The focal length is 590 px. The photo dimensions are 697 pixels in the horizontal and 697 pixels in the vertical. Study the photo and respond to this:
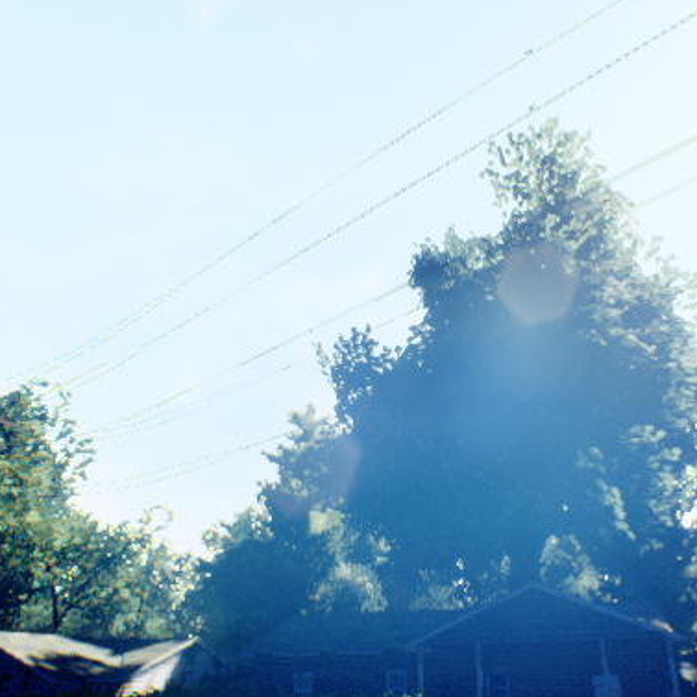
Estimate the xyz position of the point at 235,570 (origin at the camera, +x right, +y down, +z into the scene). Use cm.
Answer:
(-1112, 2333, 6381)

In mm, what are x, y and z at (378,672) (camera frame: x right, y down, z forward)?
(1693, 16277, 29384)

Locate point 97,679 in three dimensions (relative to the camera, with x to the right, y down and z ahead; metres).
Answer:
(-12.47, 17.03, 32.29)

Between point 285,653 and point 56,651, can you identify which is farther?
point 56,651

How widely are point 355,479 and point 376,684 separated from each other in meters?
10.7

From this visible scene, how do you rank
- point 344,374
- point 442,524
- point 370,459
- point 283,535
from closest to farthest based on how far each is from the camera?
point 344,374
point 442,524
point 370,459
point 283,535

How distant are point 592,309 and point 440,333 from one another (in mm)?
13960

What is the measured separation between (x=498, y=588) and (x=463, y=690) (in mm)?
43305

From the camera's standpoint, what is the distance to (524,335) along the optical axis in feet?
97.7

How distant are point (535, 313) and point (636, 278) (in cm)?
1525

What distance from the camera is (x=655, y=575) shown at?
1267 inches

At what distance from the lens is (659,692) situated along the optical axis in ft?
79.6

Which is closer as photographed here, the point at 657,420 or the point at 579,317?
the point at 579,317

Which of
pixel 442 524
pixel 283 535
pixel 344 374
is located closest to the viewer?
pixel 344 374

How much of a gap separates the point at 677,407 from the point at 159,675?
3588 centimetres

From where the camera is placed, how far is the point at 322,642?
31.0 metres

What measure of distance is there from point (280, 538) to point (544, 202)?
32.3 meters

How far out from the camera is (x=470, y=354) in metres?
28.6

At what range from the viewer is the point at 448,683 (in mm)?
27872

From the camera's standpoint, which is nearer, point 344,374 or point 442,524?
point 344,374

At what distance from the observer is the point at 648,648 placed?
25.2 metres

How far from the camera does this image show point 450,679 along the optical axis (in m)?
27.9

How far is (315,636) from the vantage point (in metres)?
32.2
